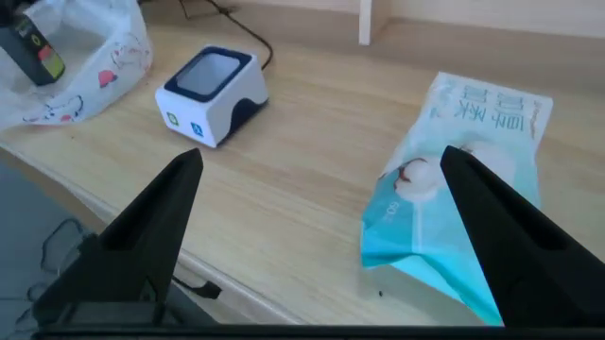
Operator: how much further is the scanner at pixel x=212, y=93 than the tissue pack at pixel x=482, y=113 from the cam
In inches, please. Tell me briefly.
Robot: Approximately 3.4 inches.
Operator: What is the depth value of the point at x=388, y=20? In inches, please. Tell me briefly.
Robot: Close to 20.4 inches.
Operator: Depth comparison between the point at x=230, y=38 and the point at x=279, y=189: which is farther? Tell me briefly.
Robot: The point at x=230, y=38 is deeper.
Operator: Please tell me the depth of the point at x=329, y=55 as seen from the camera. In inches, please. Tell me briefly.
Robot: 18.8 inches from the camera.
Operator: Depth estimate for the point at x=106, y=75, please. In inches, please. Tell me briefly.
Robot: Approximately 18.2 inches.
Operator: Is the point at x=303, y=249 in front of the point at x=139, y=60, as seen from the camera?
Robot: yes
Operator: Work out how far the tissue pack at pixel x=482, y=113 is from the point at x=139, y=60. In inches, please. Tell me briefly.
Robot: That's roughly 19.5 inches.
